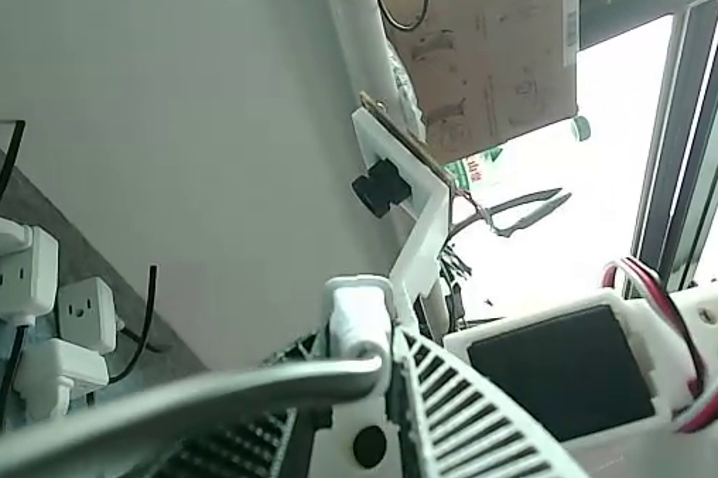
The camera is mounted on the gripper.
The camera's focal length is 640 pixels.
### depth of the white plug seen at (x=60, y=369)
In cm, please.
It's roughly 32.8 centimetres from the lens.

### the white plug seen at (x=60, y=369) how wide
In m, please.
Around 0.032 metres, I'd say.

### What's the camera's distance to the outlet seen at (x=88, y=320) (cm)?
Maybe 39.5 centimetres.

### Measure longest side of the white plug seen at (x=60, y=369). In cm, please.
I'd guess 4.6 centimetres.

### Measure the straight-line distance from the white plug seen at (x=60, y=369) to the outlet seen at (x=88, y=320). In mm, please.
Roughly 71 millimetres.

